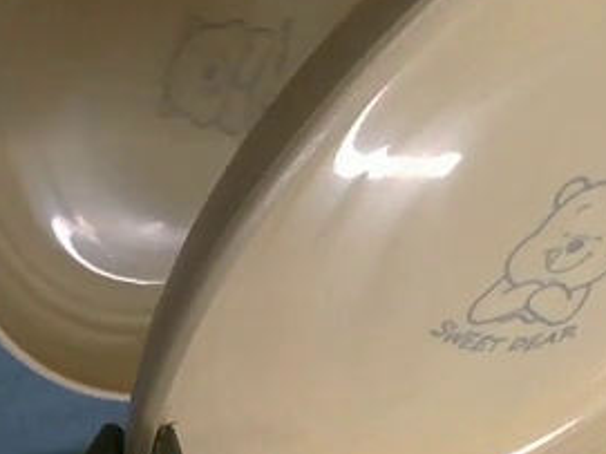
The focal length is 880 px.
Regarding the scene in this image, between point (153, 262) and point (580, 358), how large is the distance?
132 millimetres

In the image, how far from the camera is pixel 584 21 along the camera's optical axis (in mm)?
130

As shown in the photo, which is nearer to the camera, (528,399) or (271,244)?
(271,244)

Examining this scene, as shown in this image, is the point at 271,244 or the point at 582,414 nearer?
the point at 271,244

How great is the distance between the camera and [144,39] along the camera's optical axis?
0.235m

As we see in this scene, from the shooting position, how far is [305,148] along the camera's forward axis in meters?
0.114

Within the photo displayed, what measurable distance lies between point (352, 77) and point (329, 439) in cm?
8.1

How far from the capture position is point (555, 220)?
159mm

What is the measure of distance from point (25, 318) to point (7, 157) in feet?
0.153

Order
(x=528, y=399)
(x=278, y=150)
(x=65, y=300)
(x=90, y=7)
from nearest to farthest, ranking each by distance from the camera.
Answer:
(x=278, y=150), (x=528, y=399), (x=90, y=7), (x=65, y=300)

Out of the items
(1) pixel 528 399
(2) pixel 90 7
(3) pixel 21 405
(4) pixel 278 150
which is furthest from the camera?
(3) pixel 21 405

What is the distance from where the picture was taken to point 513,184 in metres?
0.147

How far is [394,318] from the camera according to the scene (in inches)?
6.06

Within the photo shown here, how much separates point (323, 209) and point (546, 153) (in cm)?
4.0

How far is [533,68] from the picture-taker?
13.1cm

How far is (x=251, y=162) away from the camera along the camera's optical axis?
4.60 inches

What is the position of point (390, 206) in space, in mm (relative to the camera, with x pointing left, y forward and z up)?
(-13, 136, 3)

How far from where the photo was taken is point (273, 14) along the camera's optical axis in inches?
9.88

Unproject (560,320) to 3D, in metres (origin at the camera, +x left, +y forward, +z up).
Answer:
(-0.050, 0.180, -0.019)

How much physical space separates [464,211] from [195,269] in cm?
4.8

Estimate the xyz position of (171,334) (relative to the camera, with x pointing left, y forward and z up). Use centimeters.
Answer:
(1.9, 12.2, -1.5)

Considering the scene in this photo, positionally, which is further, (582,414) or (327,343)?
(582,414)

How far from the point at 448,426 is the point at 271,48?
0.399ft
